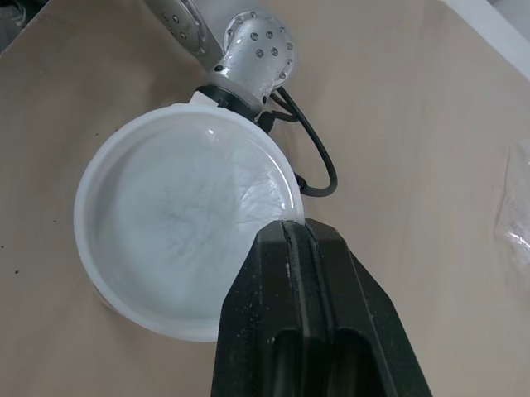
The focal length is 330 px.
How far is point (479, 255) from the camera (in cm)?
38.9
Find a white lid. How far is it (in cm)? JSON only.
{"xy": [179, 190], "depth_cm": 10.4}
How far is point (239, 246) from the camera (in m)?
0.107
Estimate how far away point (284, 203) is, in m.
0.107
